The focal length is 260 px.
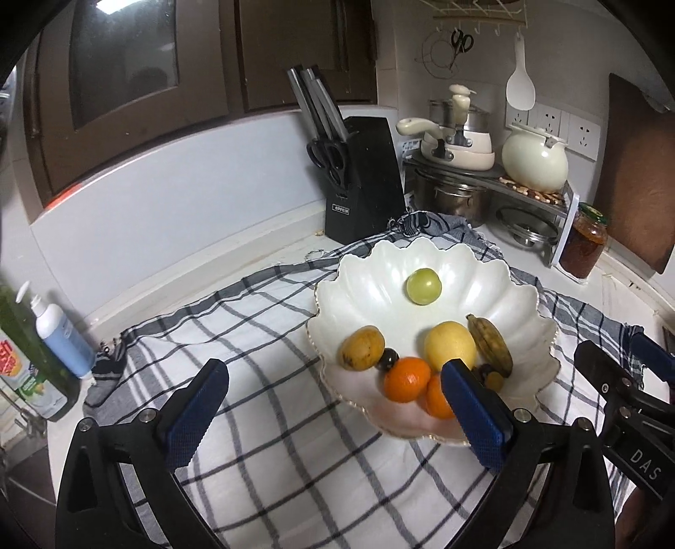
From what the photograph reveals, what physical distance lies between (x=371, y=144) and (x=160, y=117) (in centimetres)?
34.4

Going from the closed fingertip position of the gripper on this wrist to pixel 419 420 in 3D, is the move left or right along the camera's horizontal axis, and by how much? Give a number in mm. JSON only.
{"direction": "right", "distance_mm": 81}

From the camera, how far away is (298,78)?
0.291 metres

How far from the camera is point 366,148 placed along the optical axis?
14.68 inches

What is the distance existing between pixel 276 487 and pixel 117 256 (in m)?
0.385

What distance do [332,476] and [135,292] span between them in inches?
15.60

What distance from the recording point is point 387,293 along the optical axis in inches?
13.99

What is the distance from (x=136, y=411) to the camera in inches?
9.17

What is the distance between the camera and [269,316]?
35.7 cm

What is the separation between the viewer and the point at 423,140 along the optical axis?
19.83 inches

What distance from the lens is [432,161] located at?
49.6 cm

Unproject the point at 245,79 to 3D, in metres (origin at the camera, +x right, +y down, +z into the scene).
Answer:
(-0.162, -0.377, 0.339)

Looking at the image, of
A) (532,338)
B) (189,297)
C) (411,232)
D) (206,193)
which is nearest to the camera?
(532,338)

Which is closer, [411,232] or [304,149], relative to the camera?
[304,149]

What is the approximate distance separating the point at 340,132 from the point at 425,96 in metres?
0.397

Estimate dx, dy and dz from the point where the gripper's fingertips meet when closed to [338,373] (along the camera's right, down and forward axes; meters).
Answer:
(0.004, 0.045, 0.098)

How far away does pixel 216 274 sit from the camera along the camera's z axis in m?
0.422

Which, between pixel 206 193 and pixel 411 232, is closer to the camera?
pixel 206 193

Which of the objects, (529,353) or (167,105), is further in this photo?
(167,105)

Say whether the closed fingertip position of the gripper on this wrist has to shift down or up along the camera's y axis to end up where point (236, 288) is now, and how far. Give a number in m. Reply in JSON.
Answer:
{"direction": "up", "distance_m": 0.032}

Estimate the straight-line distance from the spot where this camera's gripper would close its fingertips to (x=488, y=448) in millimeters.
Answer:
88

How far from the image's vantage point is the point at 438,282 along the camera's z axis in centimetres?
32.1

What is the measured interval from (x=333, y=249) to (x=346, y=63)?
0.456 m

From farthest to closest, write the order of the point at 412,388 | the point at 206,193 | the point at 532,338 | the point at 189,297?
1. the point at 189,297
2. the point at 206,193
3. the point at 532,338
4. the point at 412,388

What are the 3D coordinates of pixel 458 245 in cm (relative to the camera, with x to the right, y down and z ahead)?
(18.1, -6.0, 34.4)

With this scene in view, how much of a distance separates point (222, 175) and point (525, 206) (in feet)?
2.240

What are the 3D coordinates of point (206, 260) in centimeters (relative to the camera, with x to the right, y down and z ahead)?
(-21.9, -4.5, 40.2)
